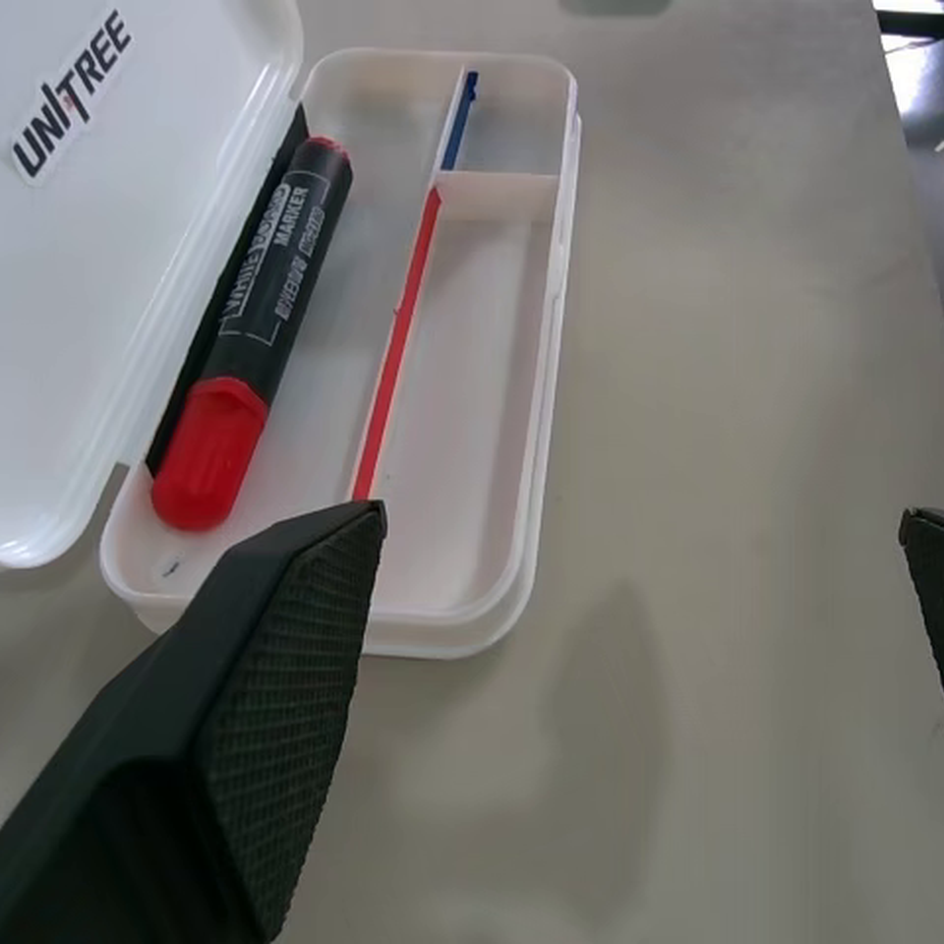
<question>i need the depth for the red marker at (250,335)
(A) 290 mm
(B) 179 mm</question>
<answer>B</answer>
